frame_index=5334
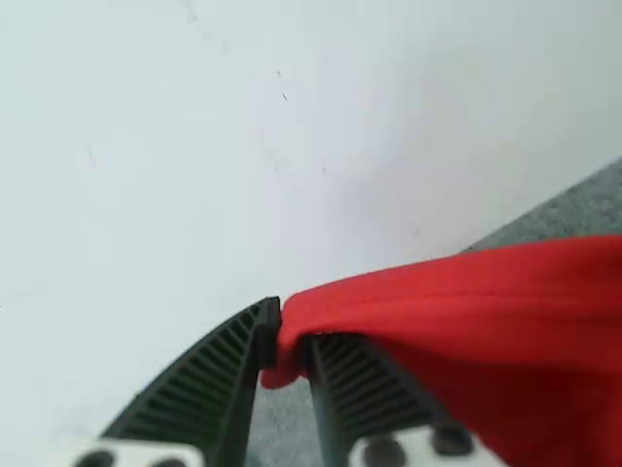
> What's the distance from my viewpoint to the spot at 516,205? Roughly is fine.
About 33 cm
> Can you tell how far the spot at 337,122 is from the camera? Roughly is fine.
About 28 cm
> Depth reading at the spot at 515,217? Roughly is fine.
About 34 cm
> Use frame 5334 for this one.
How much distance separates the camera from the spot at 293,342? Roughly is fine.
About 12 cm
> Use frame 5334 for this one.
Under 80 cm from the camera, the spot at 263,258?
Yes
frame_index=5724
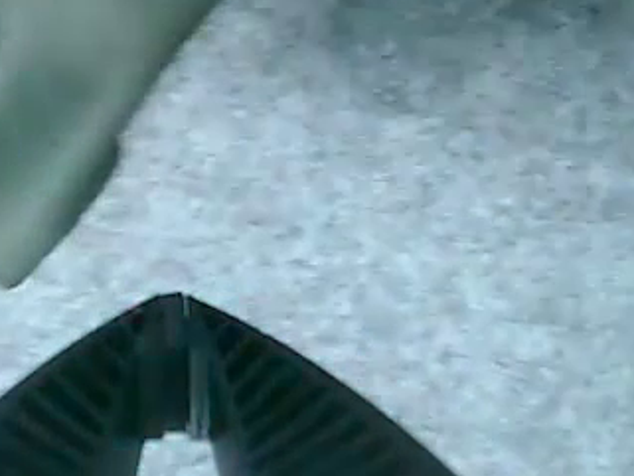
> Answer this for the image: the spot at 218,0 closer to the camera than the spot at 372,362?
Yes
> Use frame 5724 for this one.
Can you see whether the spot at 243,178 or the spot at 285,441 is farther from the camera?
The spot at 243,178
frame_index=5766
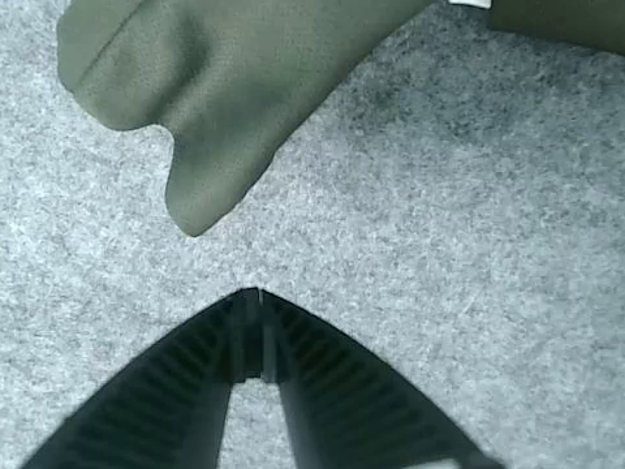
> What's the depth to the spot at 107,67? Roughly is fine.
About 14 cm
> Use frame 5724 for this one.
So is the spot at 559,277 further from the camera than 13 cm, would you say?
Yes
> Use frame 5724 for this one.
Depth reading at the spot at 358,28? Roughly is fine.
About 17 cm
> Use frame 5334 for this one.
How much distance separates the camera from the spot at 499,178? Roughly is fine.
About 32 cm
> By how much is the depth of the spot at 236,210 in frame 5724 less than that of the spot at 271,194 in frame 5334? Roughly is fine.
11 cm
